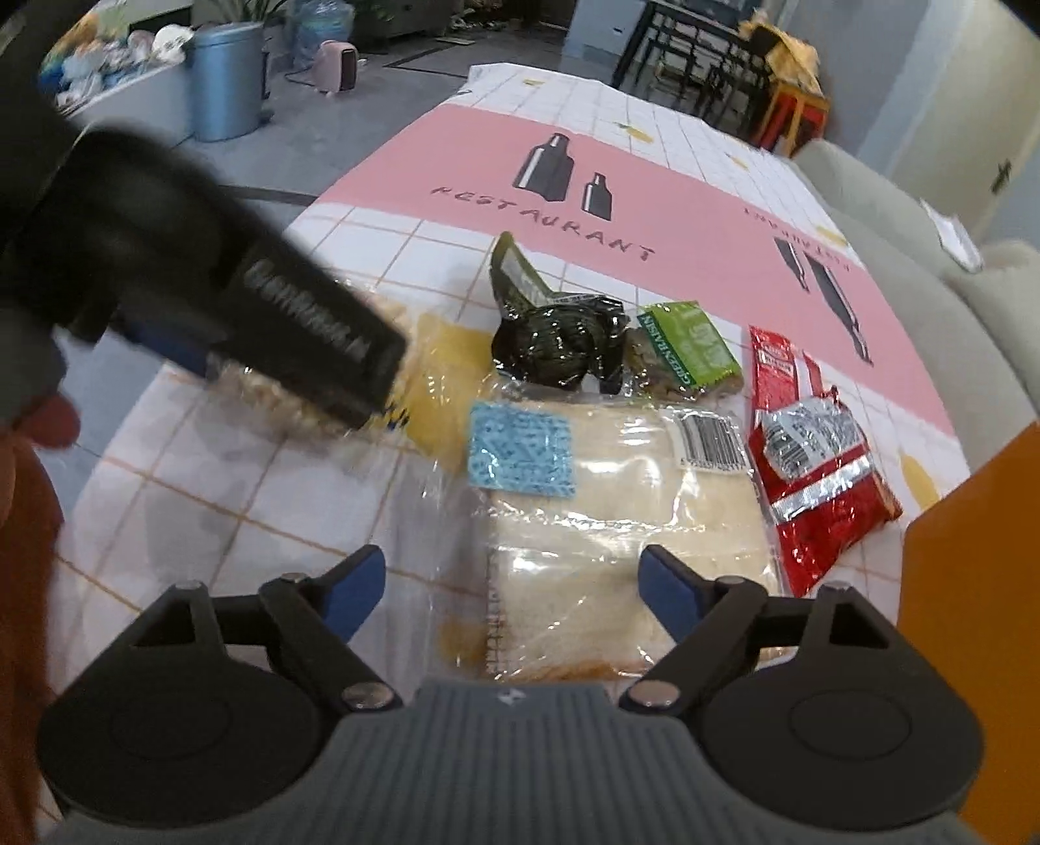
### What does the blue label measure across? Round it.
Probably around 4 centimeters.

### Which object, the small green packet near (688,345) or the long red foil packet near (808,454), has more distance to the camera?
The small green packet is further away.

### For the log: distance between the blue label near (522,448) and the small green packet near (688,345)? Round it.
Roughly 12 centimeters.

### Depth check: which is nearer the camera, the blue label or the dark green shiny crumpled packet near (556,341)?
That would be the blue label.

